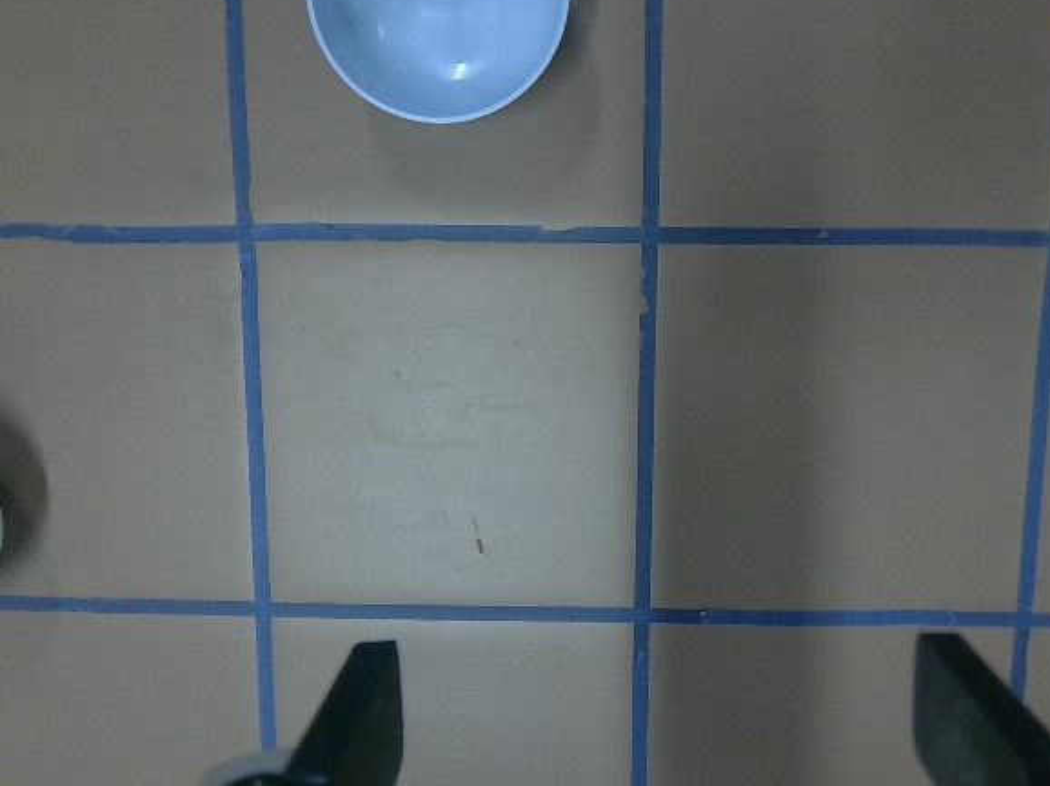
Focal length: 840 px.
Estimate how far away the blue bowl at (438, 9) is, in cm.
43.3
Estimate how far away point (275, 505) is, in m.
0.53
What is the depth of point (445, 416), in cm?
52.0
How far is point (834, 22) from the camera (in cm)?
48.4
